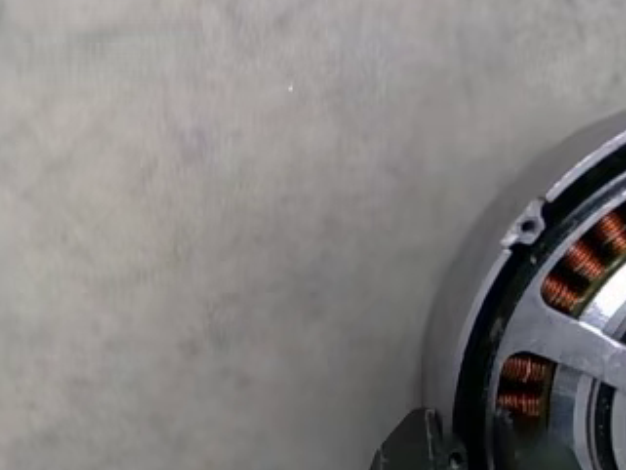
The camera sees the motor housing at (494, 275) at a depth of 9.9 centimeters.
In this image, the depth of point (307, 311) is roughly 11.6 centimeters.
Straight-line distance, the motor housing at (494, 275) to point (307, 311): 3.0 centimeters.
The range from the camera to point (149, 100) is 11.0 centimeters.
